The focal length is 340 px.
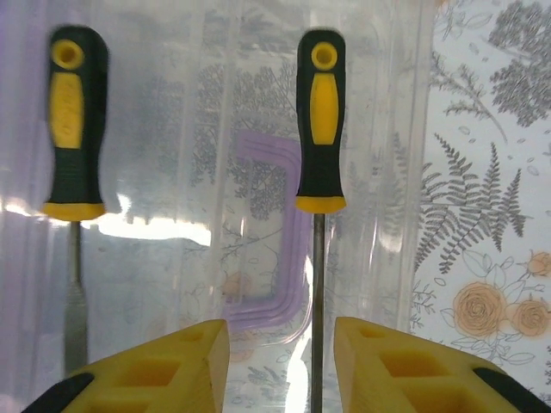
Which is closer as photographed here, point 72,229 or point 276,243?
point 72,229

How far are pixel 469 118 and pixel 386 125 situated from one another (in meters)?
0.062

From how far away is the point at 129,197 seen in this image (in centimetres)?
22.2

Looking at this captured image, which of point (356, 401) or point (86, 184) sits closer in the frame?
point (356, 401)

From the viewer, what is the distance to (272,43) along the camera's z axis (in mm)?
229

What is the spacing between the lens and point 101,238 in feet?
0.723

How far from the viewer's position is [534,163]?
0.243 metres

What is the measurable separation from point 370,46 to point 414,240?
0.457 feet

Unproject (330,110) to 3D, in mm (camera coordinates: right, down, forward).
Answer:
(17, -31, 108)

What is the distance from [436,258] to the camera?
23.8 cm

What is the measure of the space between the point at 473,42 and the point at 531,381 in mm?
250

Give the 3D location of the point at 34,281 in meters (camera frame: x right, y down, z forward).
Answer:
(-0.158, 0.049, 0.215)

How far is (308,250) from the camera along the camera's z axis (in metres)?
0.231

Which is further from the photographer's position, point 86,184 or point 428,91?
point 428,91

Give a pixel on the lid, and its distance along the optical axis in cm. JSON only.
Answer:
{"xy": [250, 103], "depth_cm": 22.7}

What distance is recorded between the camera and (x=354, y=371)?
7.3 cm

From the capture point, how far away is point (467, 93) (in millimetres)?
239

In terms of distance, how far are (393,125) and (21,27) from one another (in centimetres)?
25.4
